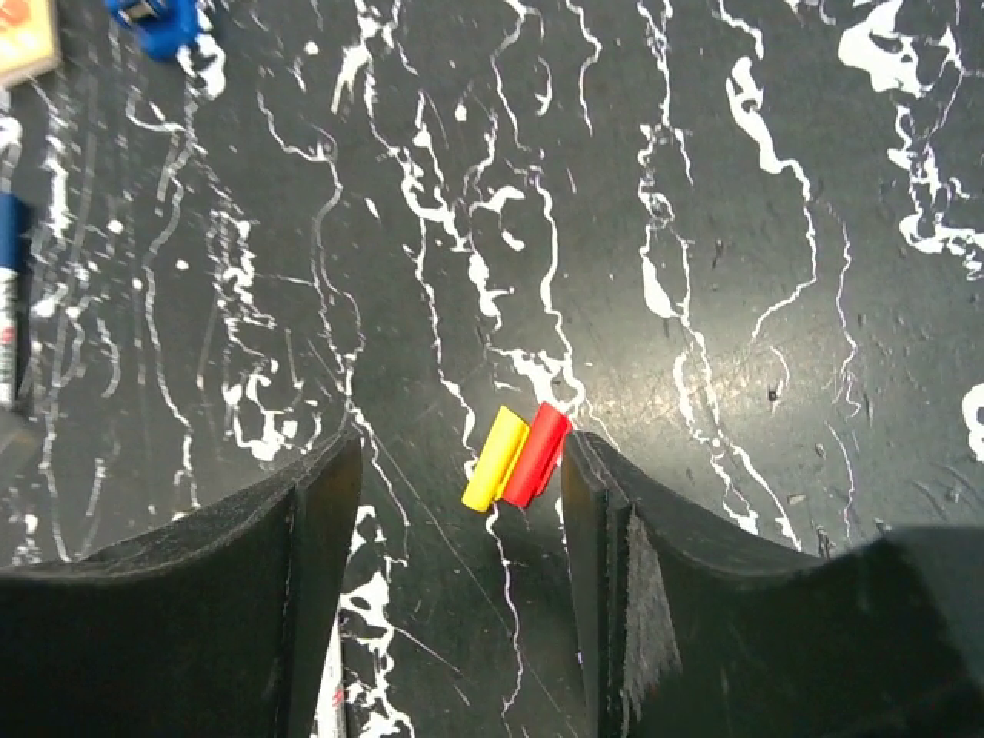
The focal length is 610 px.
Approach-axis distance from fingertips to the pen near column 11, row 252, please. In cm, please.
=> The approach-axis offset between the TCP and the pen near column 11, row 252 is 17.2 cm.
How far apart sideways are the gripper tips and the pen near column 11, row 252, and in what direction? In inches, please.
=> Laterally, the pen near column 11, row 252 lies away from the gripper tips by 9.5 in left.
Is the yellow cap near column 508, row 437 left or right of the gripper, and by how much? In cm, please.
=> To line the gripper up with the yellow cap near column 508, row 437, it needs to move 1.5 cm right.
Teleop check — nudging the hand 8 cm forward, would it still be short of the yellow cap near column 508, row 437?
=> No
